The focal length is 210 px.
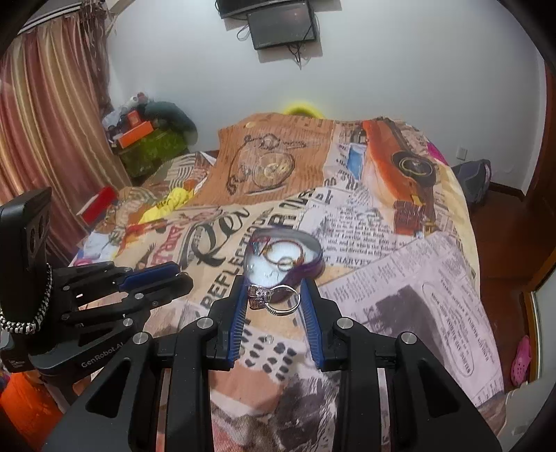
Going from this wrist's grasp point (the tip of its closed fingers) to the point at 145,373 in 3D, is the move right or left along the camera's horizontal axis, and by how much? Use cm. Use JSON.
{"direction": "left", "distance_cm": 4.3}

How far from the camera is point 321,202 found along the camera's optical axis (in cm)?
39.7

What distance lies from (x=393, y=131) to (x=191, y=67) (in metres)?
1.489

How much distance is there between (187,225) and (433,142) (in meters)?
1.570

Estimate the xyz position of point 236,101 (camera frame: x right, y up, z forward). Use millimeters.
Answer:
(-243, 936, 1353)

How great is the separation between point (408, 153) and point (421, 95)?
879 millimetres

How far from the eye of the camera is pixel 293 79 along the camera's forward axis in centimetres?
113.7

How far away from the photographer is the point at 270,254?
27.8 cm

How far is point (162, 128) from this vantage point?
4.593 ft

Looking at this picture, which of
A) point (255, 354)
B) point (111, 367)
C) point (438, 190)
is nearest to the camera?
point (111, 367)

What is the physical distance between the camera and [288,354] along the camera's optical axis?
19.4 cm

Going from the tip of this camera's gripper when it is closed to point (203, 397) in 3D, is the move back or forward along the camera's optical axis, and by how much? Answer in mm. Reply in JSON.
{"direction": "back", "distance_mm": 83}

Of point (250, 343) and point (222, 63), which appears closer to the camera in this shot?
point (250, 343)

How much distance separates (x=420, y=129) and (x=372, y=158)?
96.7 cm

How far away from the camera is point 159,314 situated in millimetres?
255

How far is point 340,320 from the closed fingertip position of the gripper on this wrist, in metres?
0.058

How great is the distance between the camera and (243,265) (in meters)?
0.268

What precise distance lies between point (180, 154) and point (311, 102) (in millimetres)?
1146

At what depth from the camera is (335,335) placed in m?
0.074

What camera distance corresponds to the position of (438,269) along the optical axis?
0.219m

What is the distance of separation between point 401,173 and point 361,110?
902 millimetres

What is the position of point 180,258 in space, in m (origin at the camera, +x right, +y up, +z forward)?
(-0.152, -0.048, 0.343)

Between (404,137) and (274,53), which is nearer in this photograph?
(404,137)

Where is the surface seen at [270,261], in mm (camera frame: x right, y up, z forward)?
(0, -40, 269)

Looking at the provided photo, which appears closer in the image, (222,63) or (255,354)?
(255,354)

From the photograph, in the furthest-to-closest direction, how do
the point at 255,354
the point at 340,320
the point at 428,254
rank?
the point at 428,254
the point at 255,354
the point at 340,320

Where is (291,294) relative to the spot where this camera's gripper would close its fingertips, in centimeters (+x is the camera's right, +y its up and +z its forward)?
(2.4, -4.2, 12.5)
